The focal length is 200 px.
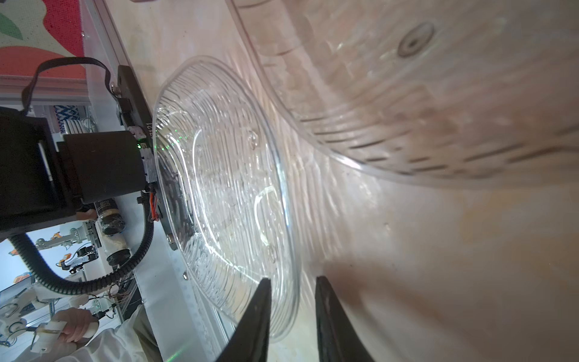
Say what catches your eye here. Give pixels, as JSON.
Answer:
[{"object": "clear ribbed glass plate", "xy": [225, 188]}]

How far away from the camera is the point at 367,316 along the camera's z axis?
0.293 feet

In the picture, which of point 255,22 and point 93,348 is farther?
point 93,348

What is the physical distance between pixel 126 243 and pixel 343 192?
625mm

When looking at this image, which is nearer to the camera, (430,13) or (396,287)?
(430,13)

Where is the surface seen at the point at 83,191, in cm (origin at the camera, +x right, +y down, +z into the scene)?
(-18.1, 1.5, 17.5)

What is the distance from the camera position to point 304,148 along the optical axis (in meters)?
0.09

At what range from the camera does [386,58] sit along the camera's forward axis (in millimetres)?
64

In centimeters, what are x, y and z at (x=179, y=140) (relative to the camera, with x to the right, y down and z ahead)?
(-9.9, -2.7, 17.7)

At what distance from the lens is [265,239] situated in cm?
12.7

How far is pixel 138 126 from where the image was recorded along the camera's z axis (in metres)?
0.22

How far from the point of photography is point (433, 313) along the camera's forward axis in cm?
7.1

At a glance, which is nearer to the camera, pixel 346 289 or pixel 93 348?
pixel 346 289

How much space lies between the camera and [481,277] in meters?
0.06

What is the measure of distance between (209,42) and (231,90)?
3.3cm

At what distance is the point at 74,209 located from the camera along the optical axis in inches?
6.76

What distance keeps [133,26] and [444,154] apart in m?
0.27
